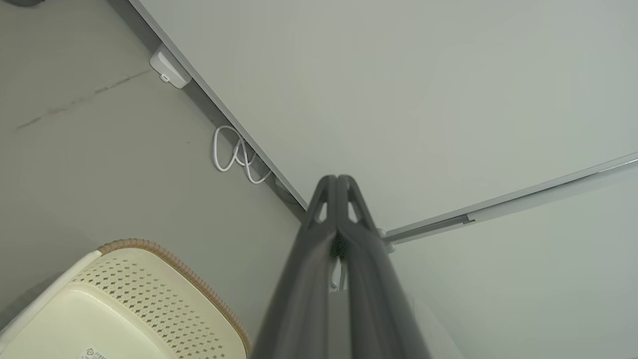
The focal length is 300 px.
From the camera's viewpoint, is the basket near 110,324 closer in than the point at 229,13? Answer: yes
For this image, determine the depth of the point at 548,199. Answer in cm. Just the number. Answer: 73.5
How far is the point at 452,304 from me, looking through this camera, in cm? Just the number. Answer: 108.1
Does the point at 427,270 or the point at 627,34 sit farther from the camera? Answer: point at 427,270
Estimate how far the point at 540,127 lies from the point at 192,355 in the physical scene. Answer in cm. Just the number. Answer: 83.2
Does the gap between the lens and the point at 192,355 exceed 20 cm? Answer: yes
camera to the point at 540,127 distance pls
Answer in cm. Just the number. Answer: 63.0
